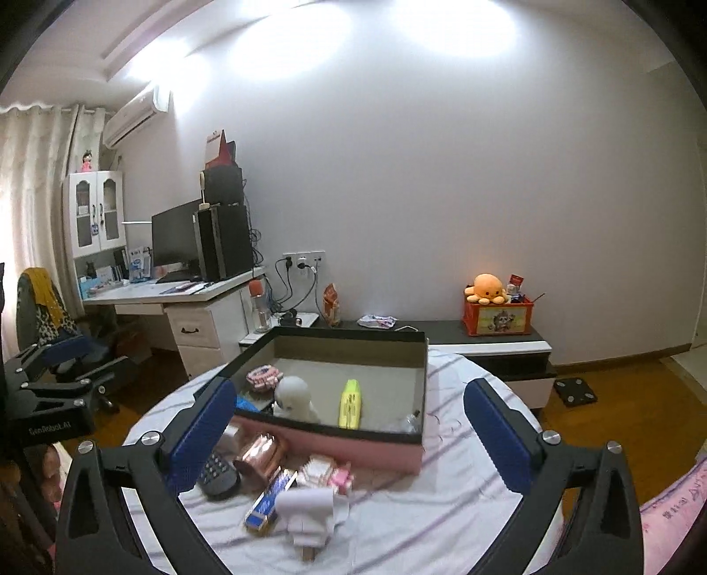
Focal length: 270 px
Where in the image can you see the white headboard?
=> I'd need a view that shows the white headboard, and this one doesn't.
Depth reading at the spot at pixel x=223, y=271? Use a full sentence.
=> The depth of the spot at pixel x=223, y=271 is 120.7 cm.
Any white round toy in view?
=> yes
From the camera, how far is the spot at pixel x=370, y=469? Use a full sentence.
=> The range from the camera to the spot at pixel x=370, y=469 is 24.1 cm.
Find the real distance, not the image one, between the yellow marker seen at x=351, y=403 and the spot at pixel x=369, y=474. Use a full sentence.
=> distance from the yellow marker seen at x=351, y=403 to the spot at pixel x=369, y=474 is roughly 10.5 cm
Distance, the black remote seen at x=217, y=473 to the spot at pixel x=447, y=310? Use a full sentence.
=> Between the black remote seen at x=217, y=473 and the spot at pixel x=447, y=310, the distance is 133.1 cm.
